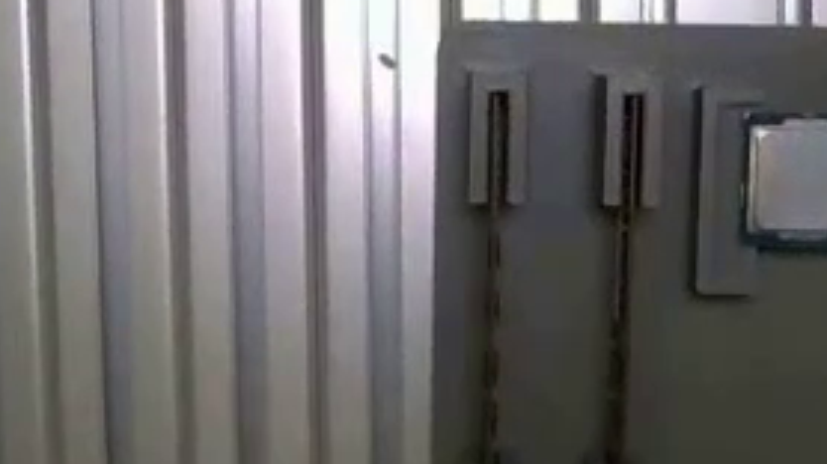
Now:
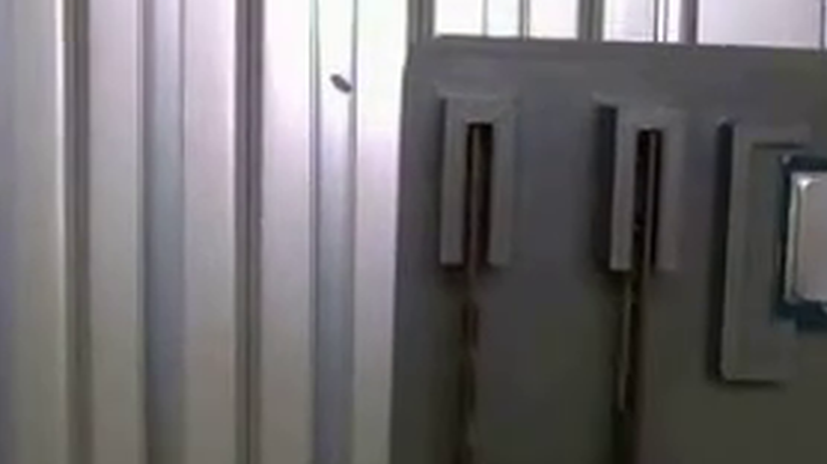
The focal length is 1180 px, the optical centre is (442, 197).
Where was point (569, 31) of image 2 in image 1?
[571, 13]
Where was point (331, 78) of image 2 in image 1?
[379, 57]
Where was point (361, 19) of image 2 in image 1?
[402, 8]
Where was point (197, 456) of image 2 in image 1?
[278, 363]
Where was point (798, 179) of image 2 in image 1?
[756, 132]
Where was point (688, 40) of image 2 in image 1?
[668, 18]
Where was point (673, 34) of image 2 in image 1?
[657, 12]
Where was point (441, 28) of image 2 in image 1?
[467, 14]
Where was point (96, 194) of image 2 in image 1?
[193, 154]
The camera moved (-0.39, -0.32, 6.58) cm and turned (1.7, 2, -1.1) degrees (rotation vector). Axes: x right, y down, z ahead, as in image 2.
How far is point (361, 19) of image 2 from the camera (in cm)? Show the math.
In image 1: (402, 8)
Lens distortion: small
With the camera's turn undone = (402, 8) rotated by (-1.7, -2, 1.1) degrees = (364, 42)
Parallax in y = 42 - 19 = 23 px
Pixels from centre = 42 - 197 = -155 px
Depth = (focal length * move down - pixels from centre * move ahead) / parallax = (1180 * (-0.32) - (-155) * 6.58) / 23 = (-377.6 - (-1019.9)) / 23 = 642.3 / 23 = 27.9 cm
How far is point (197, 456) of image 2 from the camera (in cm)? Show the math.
In image 1: (278, 363)
Lens distortion: small
With the camera's turn undone = (278, 363) rotated by (-1.7, -2, 1.1) degrees = (231, 396)
Parallax in y = 396 - 456 = -60 px
Pixels from centre = 396 - 197 = 199 px
Depth = (focal length * move down - pixels from centre * move ahead) / parallax = (1180 * (-0.32) - 199 * 6.58) / (-60) = (-377.6 - 1309.42) / (-60) = -1687.02 / (-60) = 28.1 cm
